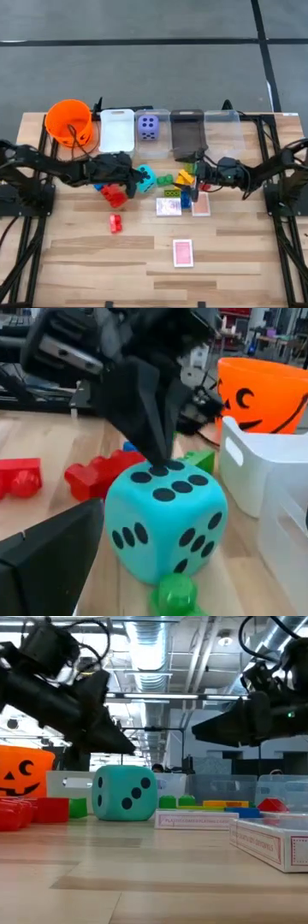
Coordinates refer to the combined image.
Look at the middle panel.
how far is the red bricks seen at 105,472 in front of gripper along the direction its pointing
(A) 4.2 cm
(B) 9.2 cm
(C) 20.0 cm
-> (C)
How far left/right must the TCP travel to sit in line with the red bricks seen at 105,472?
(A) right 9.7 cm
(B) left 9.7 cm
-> (B)
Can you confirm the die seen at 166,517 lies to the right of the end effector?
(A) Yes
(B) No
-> (B)
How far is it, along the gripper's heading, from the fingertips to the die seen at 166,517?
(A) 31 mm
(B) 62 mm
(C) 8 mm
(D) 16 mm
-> (B)
